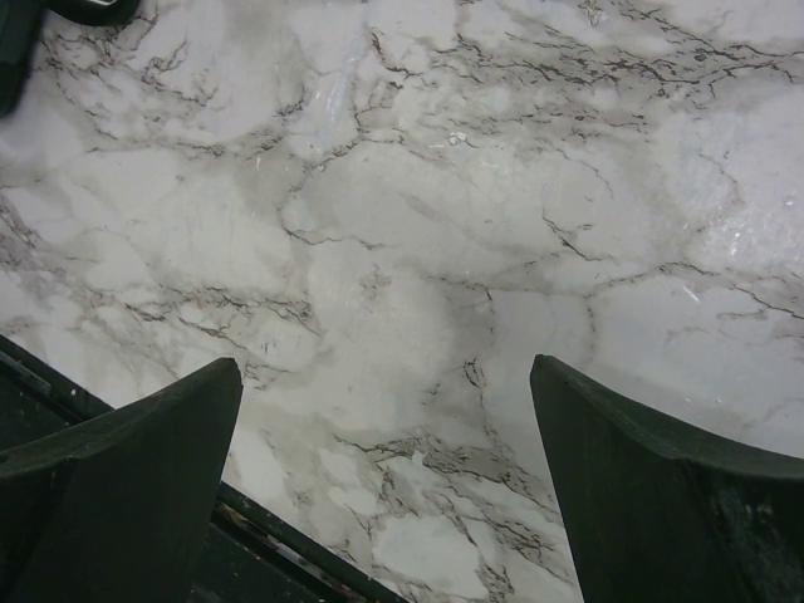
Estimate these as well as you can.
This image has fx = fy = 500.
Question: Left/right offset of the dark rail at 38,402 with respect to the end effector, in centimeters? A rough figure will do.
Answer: 24cm to the left.

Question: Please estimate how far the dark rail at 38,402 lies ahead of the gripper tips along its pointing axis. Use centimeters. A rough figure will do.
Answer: 8cm.

